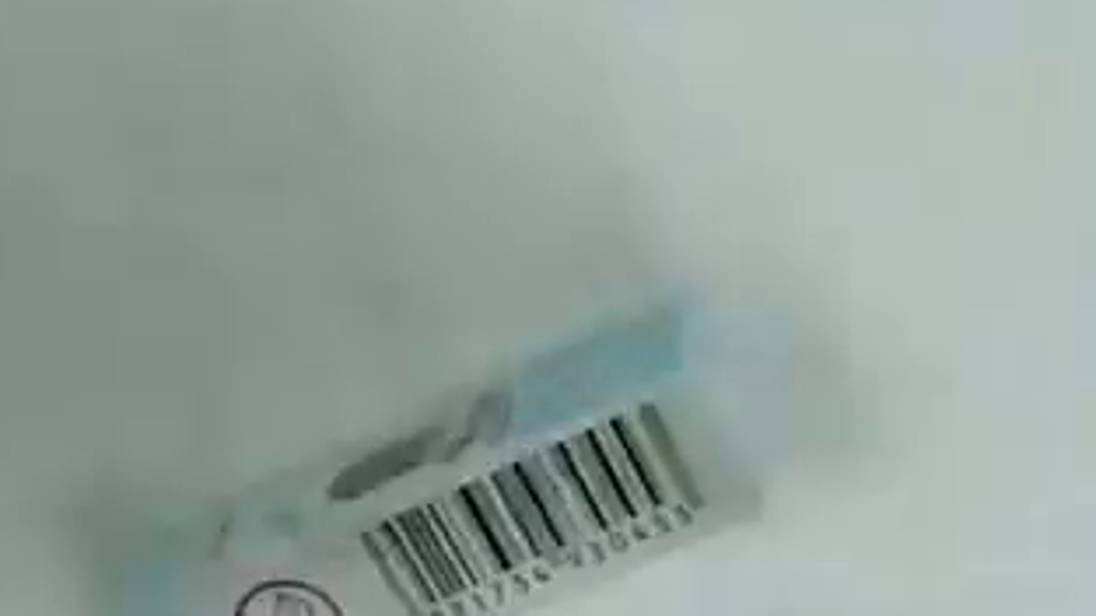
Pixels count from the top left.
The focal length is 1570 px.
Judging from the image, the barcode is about 1.4 in long.
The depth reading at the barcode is 6.6 in.
